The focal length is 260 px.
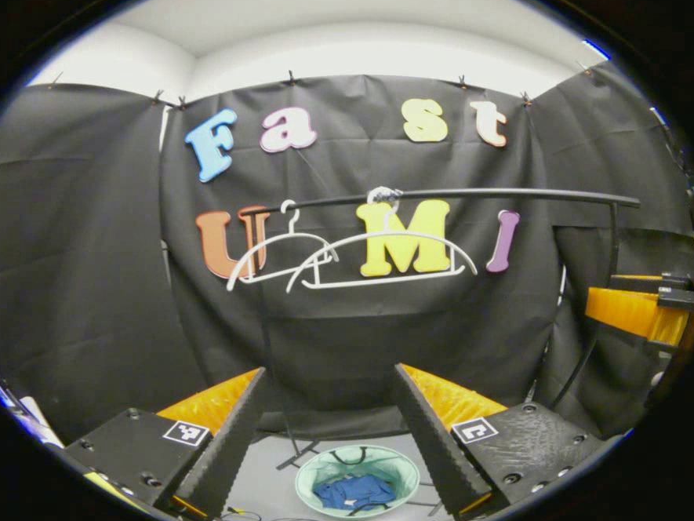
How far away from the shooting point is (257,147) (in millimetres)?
820

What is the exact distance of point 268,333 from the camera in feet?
2.967

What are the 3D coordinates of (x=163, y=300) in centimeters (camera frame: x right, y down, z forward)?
(-69.3, 17.3, 75.5)

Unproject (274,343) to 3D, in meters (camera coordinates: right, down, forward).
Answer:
(-0.285, 0.371, 0.910)

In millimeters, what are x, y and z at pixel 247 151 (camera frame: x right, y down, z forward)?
(-371, -475, 815)

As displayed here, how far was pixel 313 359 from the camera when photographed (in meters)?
0.922

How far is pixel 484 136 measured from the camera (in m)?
0.791

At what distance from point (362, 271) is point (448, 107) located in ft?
2.841

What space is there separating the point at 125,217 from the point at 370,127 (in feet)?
3.237

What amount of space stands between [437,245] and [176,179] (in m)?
1.060

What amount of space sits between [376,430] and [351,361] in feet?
1.733

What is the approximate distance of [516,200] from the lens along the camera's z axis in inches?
30.92

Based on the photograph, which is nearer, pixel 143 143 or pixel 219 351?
pixel 143 143

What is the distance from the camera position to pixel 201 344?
88.3 centimetres

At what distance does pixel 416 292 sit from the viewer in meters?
0.887

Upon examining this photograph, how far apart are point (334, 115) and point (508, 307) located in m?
1.089

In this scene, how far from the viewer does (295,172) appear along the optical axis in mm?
842

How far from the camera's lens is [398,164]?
0.851 m

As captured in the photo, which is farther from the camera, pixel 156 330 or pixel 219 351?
pixel 219 351

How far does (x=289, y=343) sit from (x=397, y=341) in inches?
16.58
